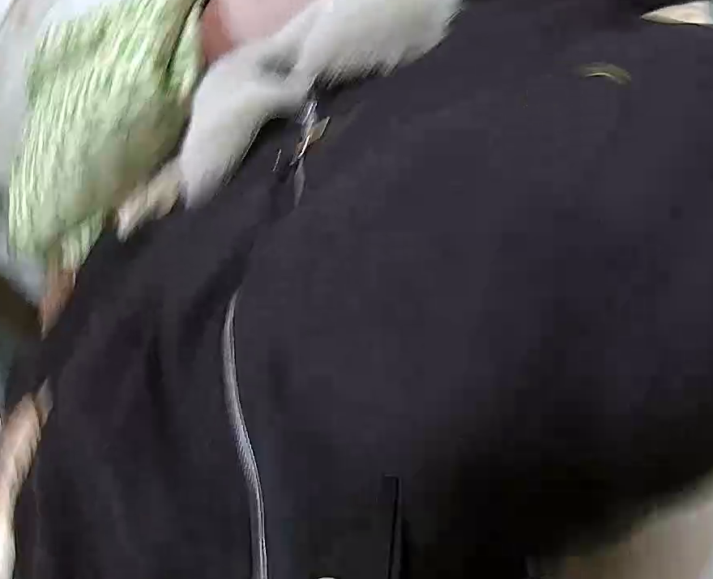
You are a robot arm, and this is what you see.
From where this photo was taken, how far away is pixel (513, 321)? 11.2 centimeters
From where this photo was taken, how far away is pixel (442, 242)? 13.8 centimeters
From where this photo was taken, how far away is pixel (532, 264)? 11.4 centimeters
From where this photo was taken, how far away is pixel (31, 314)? 114.0 centimeters
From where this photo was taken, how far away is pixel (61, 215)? 75.0 centimeters
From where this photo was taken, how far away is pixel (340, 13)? 42.8 centimeters
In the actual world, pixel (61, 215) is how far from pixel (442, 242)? 82.3 centimeters
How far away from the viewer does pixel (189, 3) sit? 70.6 centimeters
